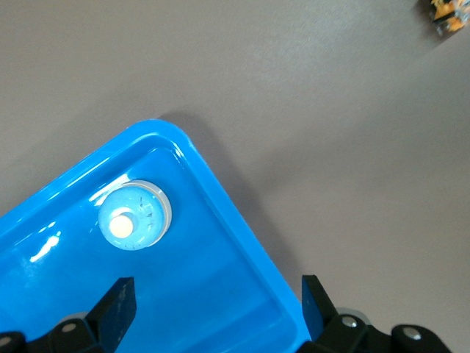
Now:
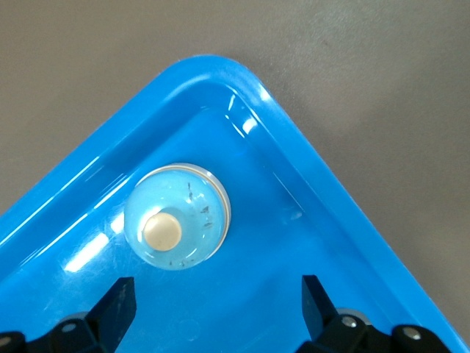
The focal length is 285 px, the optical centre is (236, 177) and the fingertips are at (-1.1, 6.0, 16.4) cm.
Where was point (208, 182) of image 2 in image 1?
[156, 197]
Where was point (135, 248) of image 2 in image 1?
[104, 234]
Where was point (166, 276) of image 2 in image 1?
[125, 254]
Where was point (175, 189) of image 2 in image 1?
[132, 200]
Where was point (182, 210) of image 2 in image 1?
[135, 214]
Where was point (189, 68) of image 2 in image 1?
[145, 127]
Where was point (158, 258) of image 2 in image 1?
[118, 242]
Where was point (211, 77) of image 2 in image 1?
[159, 134]
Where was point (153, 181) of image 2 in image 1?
[119, 193]
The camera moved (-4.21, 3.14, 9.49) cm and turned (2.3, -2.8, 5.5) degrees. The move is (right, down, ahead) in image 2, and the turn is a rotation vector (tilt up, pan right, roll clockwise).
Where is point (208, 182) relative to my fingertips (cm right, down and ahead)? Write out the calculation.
Same point in image 1: (156, 197)
Lens distortion: small
With the camera's turn undone = (156, 197) rotated by (-2.3, 2.8, -5.5) degrees = (173, 215)
Shift in x = 173 - 208 = -35 px
Pixels from centre = 173 - 236 = -63 px
Depth = (focal length * move right - pixels from centre * move ahead) / shift = (285 * (-4.21) - (-63) * 9.49) / (-35) = (-1199.85 - (-597.87)) / (-35) = -601.98 / (-35) = 17.2 cm
Right of the camera = (x - centre x) * depth / focal length = (208 - 236) * 17.2 / 285 = -1.7 cm
Down from the camera = (y - centre y) * depth / focal length = (182 - 177) * 17.2 / 285 = 0.3 cm
Offset = (right, down, depth) - fingertips = (-1.7, 0.3, 17.2) - (-1.1, 6.0, 16.4) = (-0.6, -5.7, 0.8) cm
Between the fingers? no
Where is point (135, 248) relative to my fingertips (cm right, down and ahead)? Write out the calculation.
Same point in image 1: (104, 234)
Lens distortion: small
With the camera's turn undone = (104, 234) rotated by (-2.3, 2.8, -5.5) degrees = (126, 256)
Shift in x = 126 - 135 = -9 px, too small to triangulate
Depth ≈ 15.8 cm
Right of the camera = (x - centre x) * depth / focal length = (135 - 236) * 15.8 / 285 = -5.6 cm
Down from the camera = (y - centre y) * depth / focal length = (248 - 177) * 15.8 / 285 = 3.9 cm
Offset = (right, down, depth) - fingertips = (-5.6, 3.9, 15.8) - (-1.1, 6.0, 16.4) = (-4.5, -2.1, -0.6) cm
Between the fingers? no
